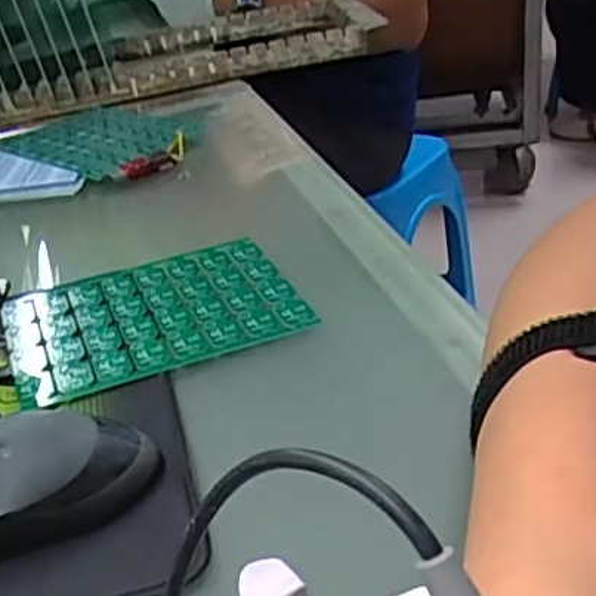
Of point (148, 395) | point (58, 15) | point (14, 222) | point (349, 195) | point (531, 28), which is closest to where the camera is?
point (148, 395)

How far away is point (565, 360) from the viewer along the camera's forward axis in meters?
0.257

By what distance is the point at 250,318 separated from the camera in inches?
16.83

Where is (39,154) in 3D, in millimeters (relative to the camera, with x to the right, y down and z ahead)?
(-211, -117, 671)

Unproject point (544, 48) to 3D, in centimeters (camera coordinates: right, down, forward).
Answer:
(68.1, -68.9, 237.3)

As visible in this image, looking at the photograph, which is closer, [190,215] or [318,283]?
[318,283]

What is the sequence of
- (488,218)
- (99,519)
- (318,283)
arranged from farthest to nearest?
(488,218) > (318,283) > (99,519)

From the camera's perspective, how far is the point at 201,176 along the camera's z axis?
2.061ft

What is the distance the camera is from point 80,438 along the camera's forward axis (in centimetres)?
31.2

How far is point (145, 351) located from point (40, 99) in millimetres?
452

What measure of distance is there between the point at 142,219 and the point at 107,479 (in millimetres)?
311

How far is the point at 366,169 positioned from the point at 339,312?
2.584 feet

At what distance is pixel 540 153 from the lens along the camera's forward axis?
2103 millimetres

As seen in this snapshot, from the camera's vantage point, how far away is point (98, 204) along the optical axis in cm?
59.6

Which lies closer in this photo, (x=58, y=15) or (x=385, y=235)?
(x=385, y=235)

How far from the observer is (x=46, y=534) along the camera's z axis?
299mm

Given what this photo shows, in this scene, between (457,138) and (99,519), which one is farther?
(457,138)

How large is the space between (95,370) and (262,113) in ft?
1.175

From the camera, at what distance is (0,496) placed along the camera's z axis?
29.1cm

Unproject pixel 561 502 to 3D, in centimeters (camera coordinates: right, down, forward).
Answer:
(6.0, 4.7, 18.9)

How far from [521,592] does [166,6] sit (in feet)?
3.125

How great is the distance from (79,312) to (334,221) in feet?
0.557

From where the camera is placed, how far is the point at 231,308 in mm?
439
